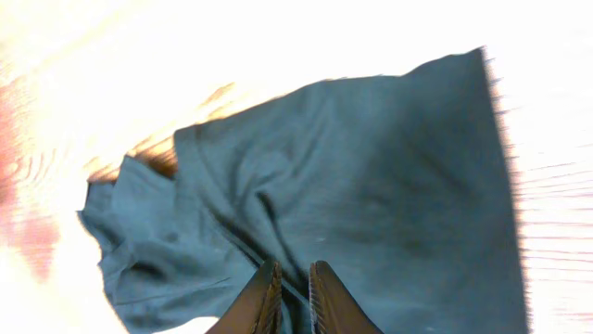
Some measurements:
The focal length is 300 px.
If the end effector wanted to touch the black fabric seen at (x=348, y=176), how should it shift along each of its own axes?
3.9 centimeters right, then 2.6 centimeters down, then 12.4 centimeters forward.
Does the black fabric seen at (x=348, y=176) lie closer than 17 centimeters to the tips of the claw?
Yes.
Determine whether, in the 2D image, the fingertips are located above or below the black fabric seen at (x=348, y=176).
Below.
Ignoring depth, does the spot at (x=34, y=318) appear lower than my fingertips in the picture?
Yes.
